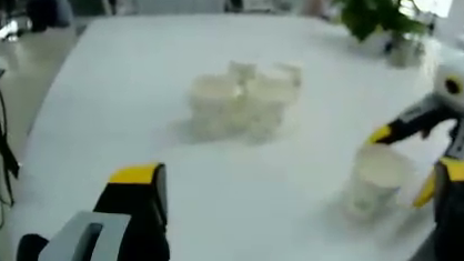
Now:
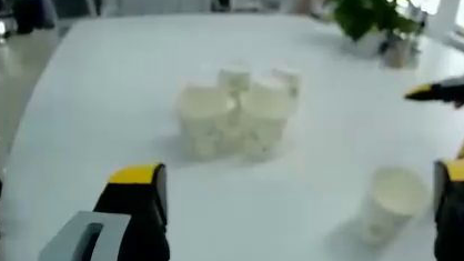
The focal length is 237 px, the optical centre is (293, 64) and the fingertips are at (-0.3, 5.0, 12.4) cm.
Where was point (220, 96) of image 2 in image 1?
[229, 83]
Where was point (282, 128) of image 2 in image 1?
[284, 113]
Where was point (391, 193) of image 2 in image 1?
[376, 169]
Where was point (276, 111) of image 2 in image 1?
[280, 98]
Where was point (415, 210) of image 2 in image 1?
[398, 184]
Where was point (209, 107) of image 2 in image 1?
[219, 91]
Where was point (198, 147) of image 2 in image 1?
[208, 127]
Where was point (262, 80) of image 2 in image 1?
[267, 71]
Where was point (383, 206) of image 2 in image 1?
[368, 180]
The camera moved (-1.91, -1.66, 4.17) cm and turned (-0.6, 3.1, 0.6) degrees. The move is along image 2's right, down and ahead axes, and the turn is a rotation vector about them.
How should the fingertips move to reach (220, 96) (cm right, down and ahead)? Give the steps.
Same point in image 1: (229, 83)
Lens distortion: too large to triangulate
Depth by eye ≈ 30.9 cm
Right of the camera ≈ -10.0 cm
Down from the camera ≈ 4.3 cm
Offset = (right, down, depth) - fingertips = (-10.0, 4.3, 30.9) - (-0.3, 5.0, 12.4) = (-9.7, -0.7, 18.5) cm
Would closing now pinch that exact spot? no
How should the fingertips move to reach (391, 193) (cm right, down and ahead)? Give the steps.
Same point in image 1: (376, 169)
Lens distortion: too large to triangulate
Depth by eye ≈ 19.5 cm
Right of the camera ≈ 9.7 cm
Down from the camera ≈ 12.8 cm
Offset = (right, down, depth) - fingertips = (9.7, 12.8, 19.5) - (-0.3, 5.0, 12.4) = (10.0, 7.8, 7.1) cm
Would closing now pinch that exact spot? no
